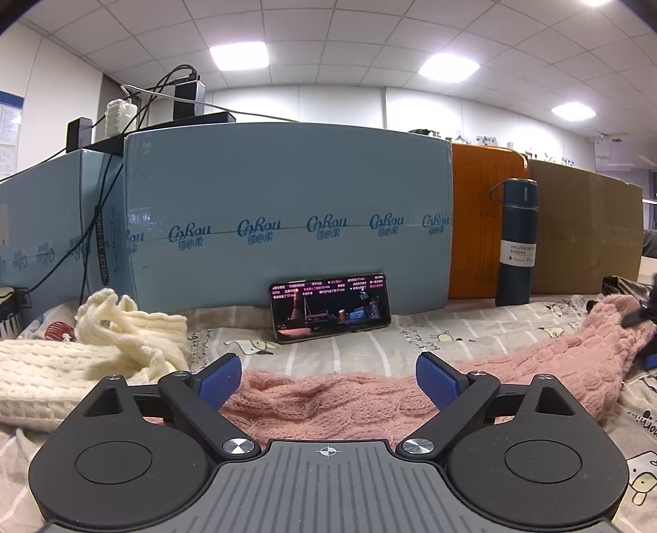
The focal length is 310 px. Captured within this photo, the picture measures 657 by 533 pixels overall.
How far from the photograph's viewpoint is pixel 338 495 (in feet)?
0.15

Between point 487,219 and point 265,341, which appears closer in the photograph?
point 265,341

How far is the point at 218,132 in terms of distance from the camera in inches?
12.68

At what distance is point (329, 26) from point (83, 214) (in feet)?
9.29

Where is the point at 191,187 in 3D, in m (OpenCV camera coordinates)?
(-0.165, -0.114, 0.328)

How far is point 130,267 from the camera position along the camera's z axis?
0.32 meters

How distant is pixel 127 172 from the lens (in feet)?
0.98

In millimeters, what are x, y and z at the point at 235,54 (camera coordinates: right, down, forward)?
(-968, -2344, 2409)

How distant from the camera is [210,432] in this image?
65 mm

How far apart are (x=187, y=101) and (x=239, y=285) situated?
10.45 inches

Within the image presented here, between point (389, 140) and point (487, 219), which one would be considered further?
point (487, 219)

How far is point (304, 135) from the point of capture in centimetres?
35.4

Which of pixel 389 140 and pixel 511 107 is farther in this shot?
pixel 511 107

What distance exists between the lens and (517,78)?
2544mm

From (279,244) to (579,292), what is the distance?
0.65m

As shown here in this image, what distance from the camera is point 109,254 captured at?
0.36 m

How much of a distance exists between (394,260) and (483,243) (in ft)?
0.62

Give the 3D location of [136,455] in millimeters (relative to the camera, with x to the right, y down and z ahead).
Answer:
(-42, 38, 49)

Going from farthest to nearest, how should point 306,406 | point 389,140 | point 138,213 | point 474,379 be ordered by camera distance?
point 389,140, point 138,213, point 306,406, point 474,379

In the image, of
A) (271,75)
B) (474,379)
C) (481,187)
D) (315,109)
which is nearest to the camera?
(474,379)

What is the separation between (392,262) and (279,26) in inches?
109.95

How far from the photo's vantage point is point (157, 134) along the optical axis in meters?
0.30

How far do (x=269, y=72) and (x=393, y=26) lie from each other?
5.326 feet
